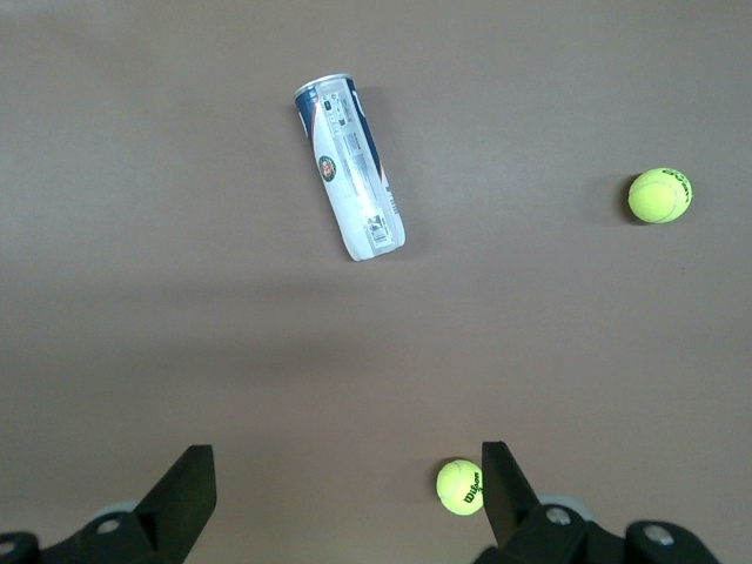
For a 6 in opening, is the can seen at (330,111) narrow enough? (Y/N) Y
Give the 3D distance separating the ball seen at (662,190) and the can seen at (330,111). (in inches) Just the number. 16
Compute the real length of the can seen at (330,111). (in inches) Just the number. 8
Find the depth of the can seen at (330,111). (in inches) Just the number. 20
